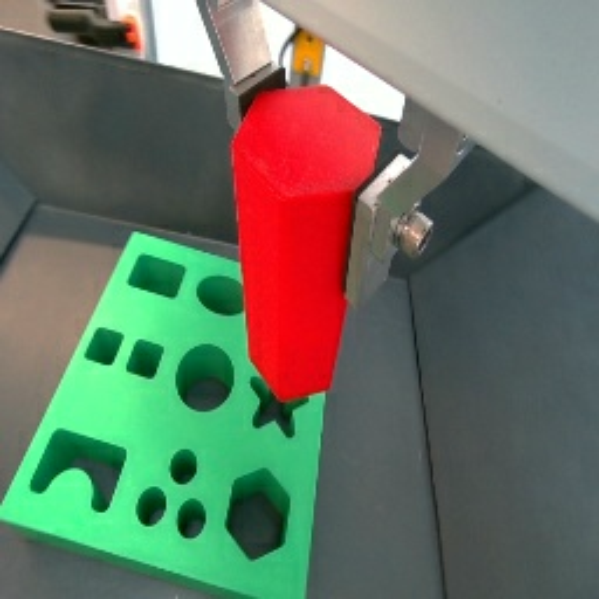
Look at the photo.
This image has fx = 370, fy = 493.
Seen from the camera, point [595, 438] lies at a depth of 0.294 m.
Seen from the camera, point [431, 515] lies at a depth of 0.357 m.
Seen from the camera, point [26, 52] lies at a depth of 0.385 m.
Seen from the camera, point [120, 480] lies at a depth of 0.285 m.
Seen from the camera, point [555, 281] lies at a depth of 0.361 m.
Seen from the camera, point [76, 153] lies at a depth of 0.433 m.
